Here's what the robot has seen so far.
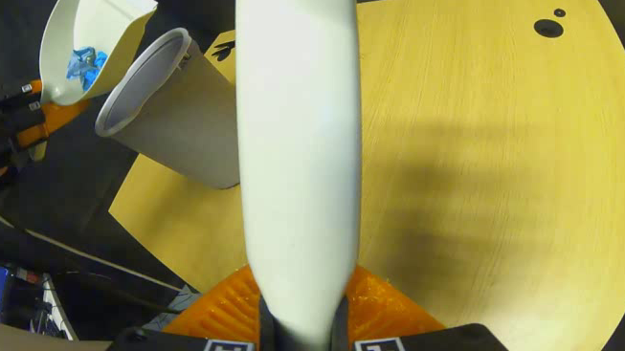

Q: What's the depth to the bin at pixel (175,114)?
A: about 36.5cm
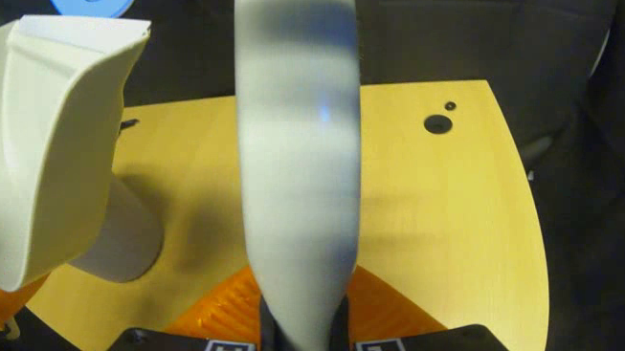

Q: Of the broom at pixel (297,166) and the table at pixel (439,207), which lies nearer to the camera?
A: the broom
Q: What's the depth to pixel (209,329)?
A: about 8.4cm
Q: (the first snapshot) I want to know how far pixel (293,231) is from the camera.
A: about 8.9cm
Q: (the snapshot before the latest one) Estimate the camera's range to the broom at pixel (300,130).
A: about 8.1cm
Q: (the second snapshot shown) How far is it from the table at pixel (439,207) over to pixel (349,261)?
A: about 38.8cm
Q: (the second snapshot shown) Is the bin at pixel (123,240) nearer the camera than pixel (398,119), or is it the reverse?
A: the bin at pixel (123,240)
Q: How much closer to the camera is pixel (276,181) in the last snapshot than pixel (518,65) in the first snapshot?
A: 29.7cm
